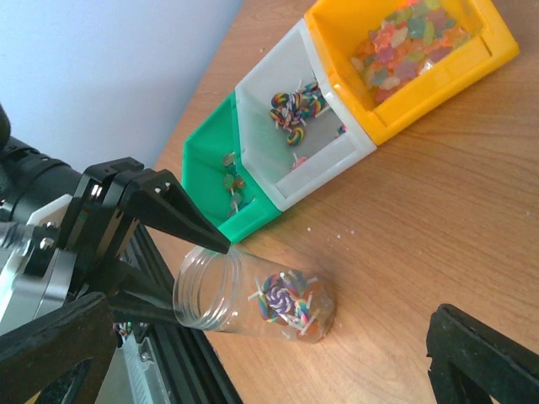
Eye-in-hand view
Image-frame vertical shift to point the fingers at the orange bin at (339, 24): up
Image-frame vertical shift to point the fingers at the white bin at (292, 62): up
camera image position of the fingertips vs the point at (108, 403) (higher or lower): higher
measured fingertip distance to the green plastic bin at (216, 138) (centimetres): 41
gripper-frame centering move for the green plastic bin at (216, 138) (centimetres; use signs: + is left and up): [9, -5]
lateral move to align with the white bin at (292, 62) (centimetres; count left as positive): -2
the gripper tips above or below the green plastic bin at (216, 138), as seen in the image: below
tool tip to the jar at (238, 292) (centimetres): 14
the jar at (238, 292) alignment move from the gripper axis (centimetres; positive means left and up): [2, -9]
